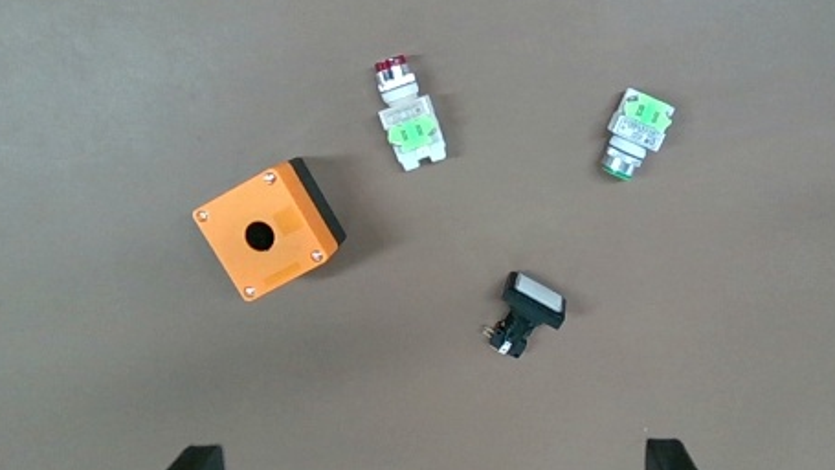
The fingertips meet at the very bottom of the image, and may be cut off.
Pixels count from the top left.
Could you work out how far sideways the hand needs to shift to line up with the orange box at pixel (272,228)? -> 140 mm left.
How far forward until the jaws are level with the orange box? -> 340 mm.
